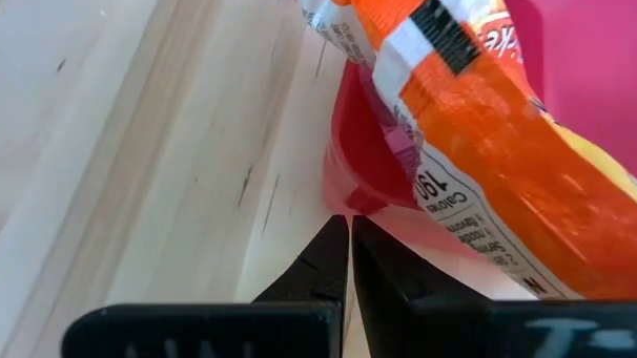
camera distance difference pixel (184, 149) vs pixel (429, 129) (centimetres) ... 6.8
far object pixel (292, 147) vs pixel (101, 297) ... pixel (292, 147)
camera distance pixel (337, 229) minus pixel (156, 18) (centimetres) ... -7.2
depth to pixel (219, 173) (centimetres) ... 14.4
